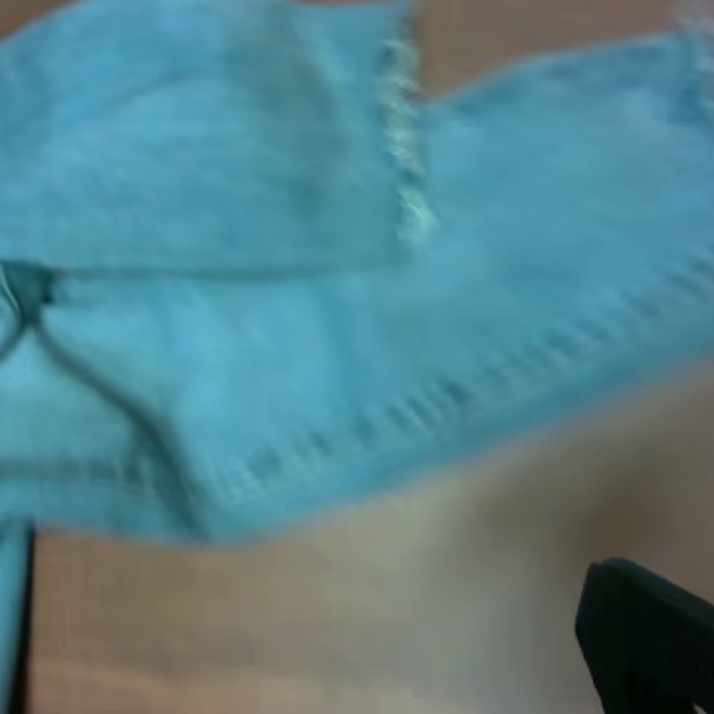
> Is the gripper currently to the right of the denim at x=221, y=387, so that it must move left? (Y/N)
Y.
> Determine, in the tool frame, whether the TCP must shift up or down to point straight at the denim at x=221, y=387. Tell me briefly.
It's down.
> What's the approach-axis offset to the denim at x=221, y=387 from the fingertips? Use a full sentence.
Along the tool axis, the denim at x=221, y=387 sits beyond the tool tip by 21.3cm.
